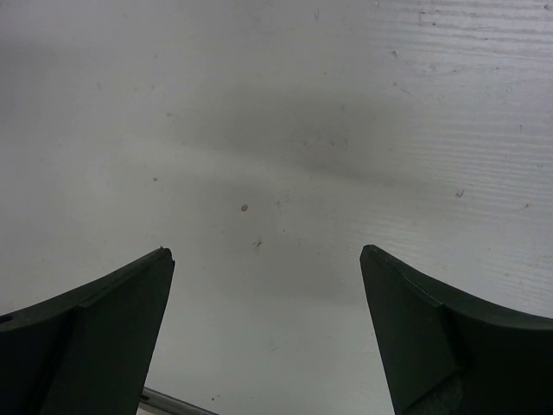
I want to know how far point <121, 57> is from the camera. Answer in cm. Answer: 21.9 cm
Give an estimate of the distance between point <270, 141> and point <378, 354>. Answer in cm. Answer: 16.1 cm
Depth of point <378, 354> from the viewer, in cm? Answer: 23.4 cm
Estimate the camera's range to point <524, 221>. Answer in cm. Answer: 17.8 cm
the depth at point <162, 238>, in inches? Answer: 10.2 in
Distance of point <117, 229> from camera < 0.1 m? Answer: Nope
